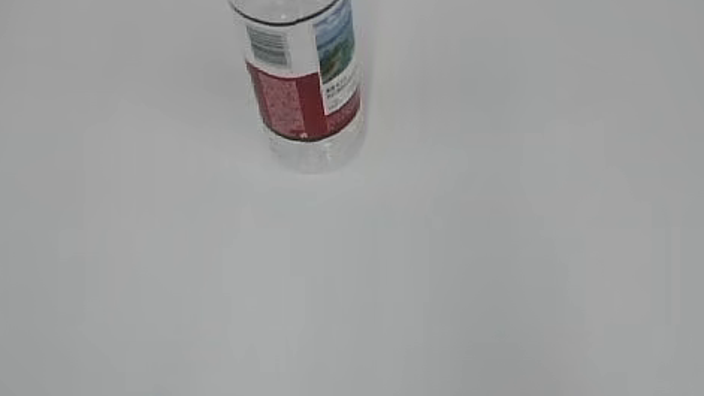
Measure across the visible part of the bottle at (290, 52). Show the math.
Real size ≈ 5.8 cm
Edge pixels: (246, 60), (355, 41)
Size in pixels = √((355 - 246)² + (60 - 41)²) = 111 px
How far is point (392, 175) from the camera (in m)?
0.46
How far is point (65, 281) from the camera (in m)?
0.43
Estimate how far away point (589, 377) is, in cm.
38.7
